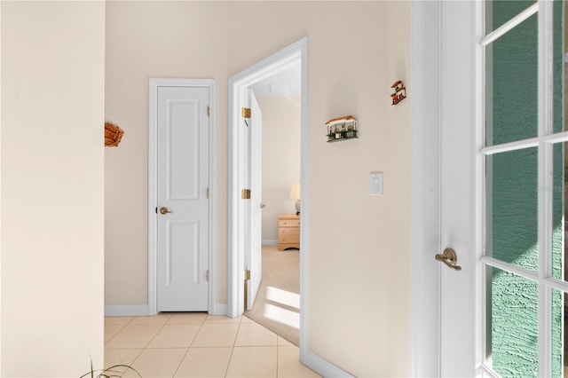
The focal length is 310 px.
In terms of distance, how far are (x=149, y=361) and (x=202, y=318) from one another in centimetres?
71

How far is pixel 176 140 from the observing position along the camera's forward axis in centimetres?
283

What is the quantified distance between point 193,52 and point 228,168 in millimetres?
1081

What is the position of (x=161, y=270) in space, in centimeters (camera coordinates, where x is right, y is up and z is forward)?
(-110, -73, 284)

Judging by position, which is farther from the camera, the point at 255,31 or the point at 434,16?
the point at 255,31

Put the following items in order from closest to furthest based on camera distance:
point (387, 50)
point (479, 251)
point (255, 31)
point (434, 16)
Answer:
point (479, 251) < point (434, 16) < point (387, 50) < point (255, 31)

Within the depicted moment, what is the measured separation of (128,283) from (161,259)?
1.20 feet

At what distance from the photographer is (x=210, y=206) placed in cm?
281

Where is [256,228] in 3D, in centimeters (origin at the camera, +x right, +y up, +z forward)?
(-28, -42, 331)

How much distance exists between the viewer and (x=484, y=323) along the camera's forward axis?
1020 millimetres

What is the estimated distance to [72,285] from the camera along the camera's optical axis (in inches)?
44.1

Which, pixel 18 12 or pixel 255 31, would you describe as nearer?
pixel 18 12

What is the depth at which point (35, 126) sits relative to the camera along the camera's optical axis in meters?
0.95

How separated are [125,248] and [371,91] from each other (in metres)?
2.46

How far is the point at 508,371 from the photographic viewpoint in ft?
3.08

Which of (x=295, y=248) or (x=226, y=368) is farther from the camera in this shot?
(x=295, y=248)

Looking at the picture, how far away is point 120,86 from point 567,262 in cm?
317

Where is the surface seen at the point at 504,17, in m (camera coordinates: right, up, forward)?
(0.65, 0.51, 0.93)

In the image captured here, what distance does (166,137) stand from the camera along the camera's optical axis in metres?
2.83

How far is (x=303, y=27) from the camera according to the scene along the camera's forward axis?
2.04 meters

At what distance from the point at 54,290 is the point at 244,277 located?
1.97m

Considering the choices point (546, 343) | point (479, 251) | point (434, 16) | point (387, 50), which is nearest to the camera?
point (546, 343)

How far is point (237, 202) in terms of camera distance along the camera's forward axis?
2.76m
